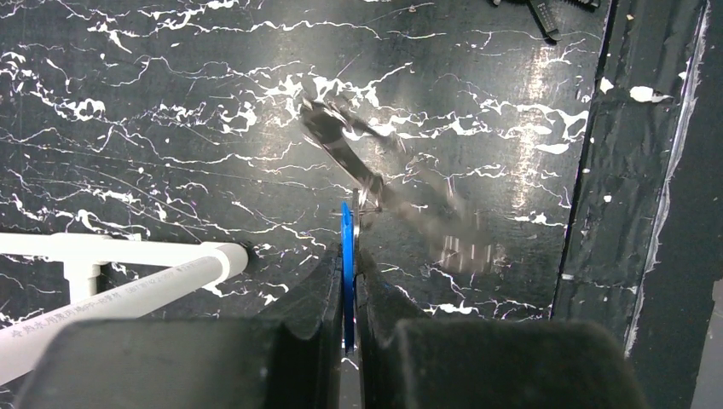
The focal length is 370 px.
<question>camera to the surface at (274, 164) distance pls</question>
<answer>~380 mm</answer>
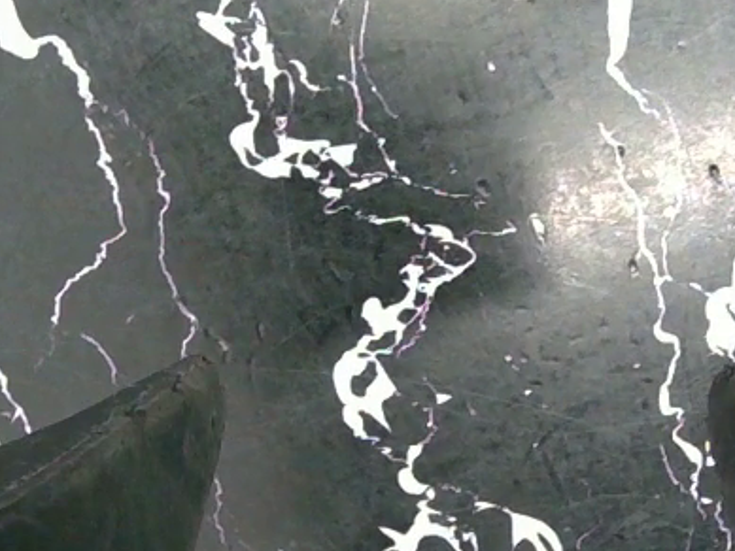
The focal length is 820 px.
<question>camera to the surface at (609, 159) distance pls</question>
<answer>~214 mm</answer>
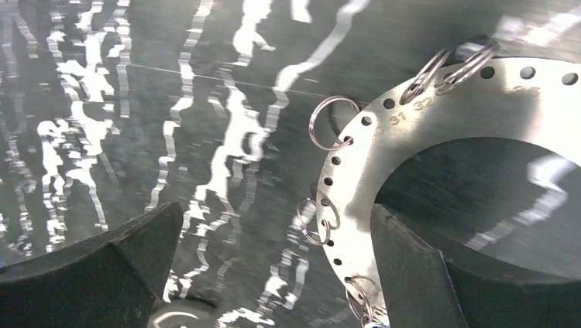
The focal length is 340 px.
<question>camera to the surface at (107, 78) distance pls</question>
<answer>~195 mm</answer>
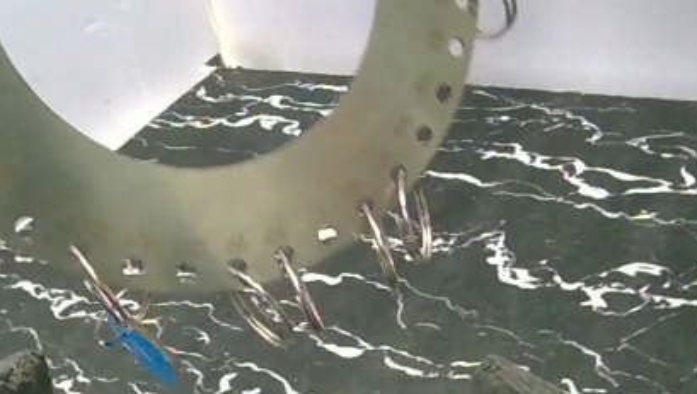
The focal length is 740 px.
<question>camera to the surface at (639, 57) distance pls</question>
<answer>~665 mm</answer>
